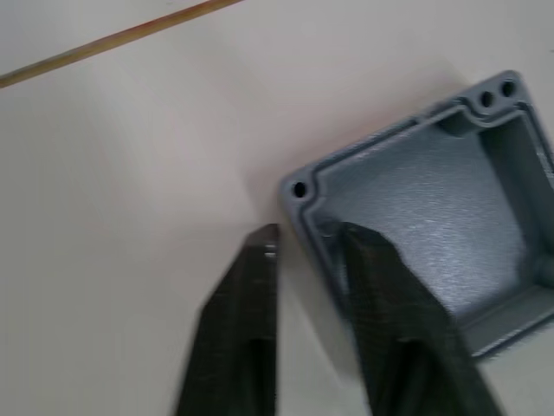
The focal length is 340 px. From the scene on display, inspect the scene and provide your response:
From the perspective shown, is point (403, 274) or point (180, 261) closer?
point (403, 274)

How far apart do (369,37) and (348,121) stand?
2.7cm

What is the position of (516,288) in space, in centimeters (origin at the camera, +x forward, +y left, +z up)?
(10.4, -7.4, -2.5)

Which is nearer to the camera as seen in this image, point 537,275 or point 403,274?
point 403,274

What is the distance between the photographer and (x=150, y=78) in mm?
101

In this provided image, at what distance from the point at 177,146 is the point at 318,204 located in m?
0.045

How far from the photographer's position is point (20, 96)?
0.098m

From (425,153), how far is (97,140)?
9.8 cm

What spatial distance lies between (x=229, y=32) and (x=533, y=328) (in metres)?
0.123

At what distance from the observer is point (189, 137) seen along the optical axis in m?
0.101

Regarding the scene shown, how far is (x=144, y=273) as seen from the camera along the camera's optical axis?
0.101 m

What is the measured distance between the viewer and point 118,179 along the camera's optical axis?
0.101 metres

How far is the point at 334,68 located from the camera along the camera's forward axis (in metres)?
0.102

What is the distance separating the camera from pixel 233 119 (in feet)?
0.333

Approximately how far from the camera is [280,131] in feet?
0.333

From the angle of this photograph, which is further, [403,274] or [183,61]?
[183,61]

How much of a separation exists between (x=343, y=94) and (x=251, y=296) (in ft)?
0.220

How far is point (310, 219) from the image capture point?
0.095 metres

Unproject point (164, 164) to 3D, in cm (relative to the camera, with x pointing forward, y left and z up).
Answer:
(10.1, 3.4, 1.3)

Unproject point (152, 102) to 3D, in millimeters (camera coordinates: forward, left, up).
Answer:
(101, 37, 31)

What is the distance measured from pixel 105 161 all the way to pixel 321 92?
0.222ft
